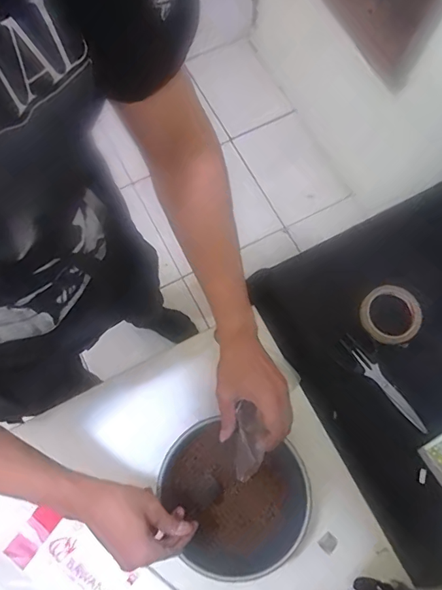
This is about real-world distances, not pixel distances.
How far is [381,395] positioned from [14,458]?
535 millimetres

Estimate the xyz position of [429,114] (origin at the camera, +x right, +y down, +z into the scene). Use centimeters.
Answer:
(52.8, -45.7, 115.4)

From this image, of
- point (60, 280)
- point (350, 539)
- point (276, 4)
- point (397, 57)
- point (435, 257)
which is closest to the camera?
point (60, 280)

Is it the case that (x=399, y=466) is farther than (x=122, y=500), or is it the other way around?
(x=399, y=466)

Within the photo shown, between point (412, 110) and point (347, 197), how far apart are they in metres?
0.375

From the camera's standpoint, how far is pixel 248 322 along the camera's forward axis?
1.778ft

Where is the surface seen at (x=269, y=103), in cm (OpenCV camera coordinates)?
(17.4, -69.5, 164.9)

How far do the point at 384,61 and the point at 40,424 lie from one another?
3.960 feet

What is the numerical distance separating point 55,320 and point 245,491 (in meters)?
0.373

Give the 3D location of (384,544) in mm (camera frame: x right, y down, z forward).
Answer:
(237, 362, 661)

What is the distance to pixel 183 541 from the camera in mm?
527

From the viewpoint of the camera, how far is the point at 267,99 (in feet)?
5.414

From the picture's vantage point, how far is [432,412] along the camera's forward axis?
0.705 metres

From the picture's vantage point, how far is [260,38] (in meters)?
1.632

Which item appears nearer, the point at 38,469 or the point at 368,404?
the point at 38,469

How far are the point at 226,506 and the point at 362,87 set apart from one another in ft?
3.936

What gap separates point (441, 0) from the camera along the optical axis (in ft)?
3.403

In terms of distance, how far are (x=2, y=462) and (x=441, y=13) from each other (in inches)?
48.48

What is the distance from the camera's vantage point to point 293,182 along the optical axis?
163.5cm

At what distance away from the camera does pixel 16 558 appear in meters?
0.645

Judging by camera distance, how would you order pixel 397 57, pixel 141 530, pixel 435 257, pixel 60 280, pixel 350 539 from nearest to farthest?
pixel 60 280
pixel 141 530
pixel 350 539
pixel 435 257
pixel 397 57

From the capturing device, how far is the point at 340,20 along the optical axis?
4.248 feet

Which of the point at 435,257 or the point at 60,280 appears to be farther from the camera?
the point at 435,257
